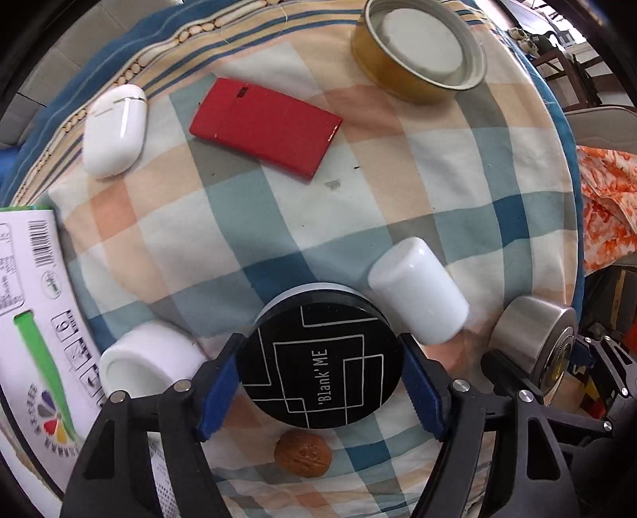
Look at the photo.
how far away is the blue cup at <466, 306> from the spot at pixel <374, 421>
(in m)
Not in the image
What is the distance between the camera and the white cylinder at <418, 290> in m?
0.114
distance camera the red flat case
(in m)
0.110
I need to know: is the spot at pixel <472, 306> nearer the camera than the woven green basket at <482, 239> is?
No woven green basket in this image
